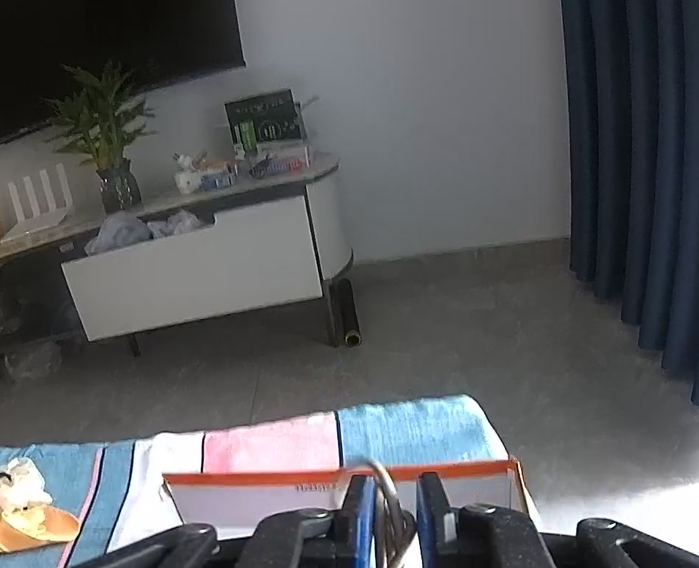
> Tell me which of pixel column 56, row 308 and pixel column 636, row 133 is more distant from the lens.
pixel column 56, row 308
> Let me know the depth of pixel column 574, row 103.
1.33 metres
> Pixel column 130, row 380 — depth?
1.40 metres
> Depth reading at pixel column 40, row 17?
1.27 metres
